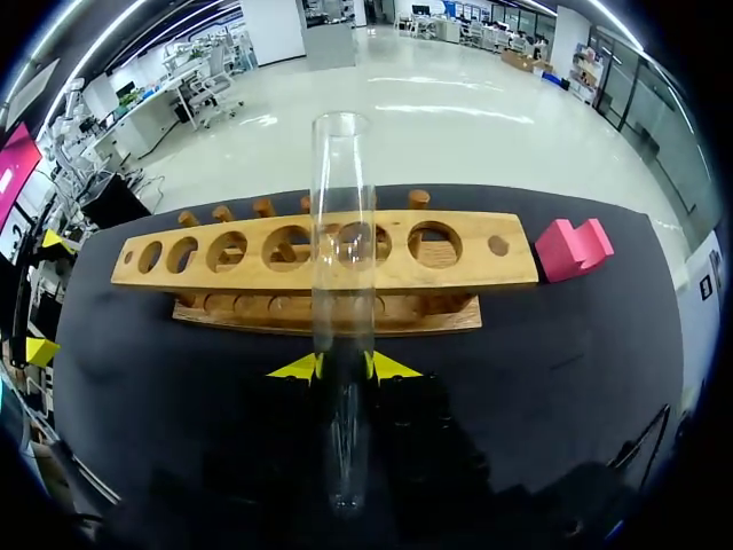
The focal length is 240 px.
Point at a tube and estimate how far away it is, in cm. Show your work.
Position in the image: (341, 195)
Edge pixels: (313, 315), (372, 315)
Size in pixels = 372 − 313 = 59 px
True size ≈ 2.1 cm
Distance from the camera = focal length × true size / size in pixels = 240 × 2.1 / 59 = 8.5 cm
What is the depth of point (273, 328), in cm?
15.5
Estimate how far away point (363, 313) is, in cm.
8.3
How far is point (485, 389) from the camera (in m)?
0.129
